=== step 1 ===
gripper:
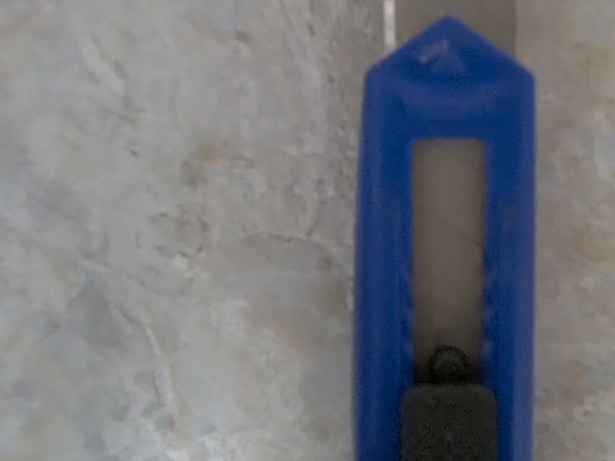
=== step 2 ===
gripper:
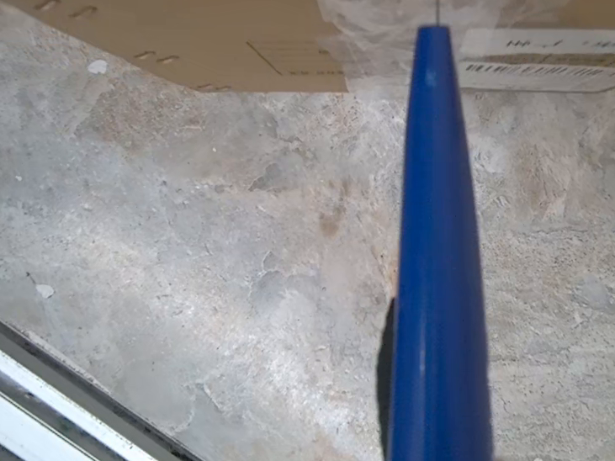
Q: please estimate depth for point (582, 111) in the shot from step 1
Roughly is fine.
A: The estimated depth of point (582, 111) in the shot from step 1 from the camera is 0.08 m.
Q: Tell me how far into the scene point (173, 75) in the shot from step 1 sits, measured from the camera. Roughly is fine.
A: In camera coordinates, point (173, 75) in the shot from step 1 has a depth of 0.09 m.
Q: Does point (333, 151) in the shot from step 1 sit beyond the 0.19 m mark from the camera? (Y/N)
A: N
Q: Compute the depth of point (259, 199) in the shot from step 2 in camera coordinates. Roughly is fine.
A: The range from the camera to point (259, 199) in the shot from step 2 is 0.31 m.
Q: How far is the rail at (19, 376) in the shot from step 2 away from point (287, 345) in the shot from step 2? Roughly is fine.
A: Between the rail at (19, 376) in the shot from step 2 and point (287, 345) in the shot from step 2, the distance is 0.14 m.
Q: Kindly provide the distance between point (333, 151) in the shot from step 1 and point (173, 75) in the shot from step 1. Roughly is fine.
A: The direct distance between point (333, 151) in the shot from step 1 and point (173, 75) in the shot from step 1 works out to 0.03 m.
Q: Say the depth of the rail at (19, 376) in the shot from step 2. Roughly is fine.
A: The camera sees the rail at (19, 376) in the shot from step 2 at a depth of 0.33 m.
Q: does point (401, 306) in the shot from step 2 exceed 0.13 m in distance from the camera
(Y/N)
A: N
